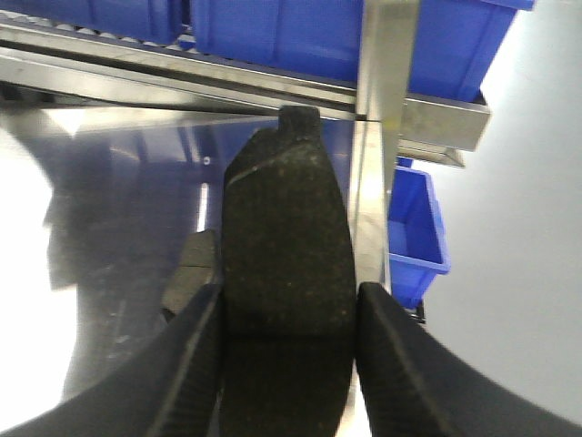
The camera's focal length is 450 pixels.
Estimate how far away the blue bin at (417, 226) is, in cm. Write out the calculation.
True span ~ 37.1 cm
Opposite edges: (416, 171), (420, 300)
Span in pixels = sqrt((420 - 416)**2 + (300 - 171)**2) = 129 px
Distance = focal length * true span / span in pixels = 450 * 37.1 / 129 = 129.4 cm
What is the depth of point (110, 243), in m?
0.444
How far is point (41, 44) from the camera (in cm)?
68.0
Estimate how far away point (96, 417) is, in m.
0.062
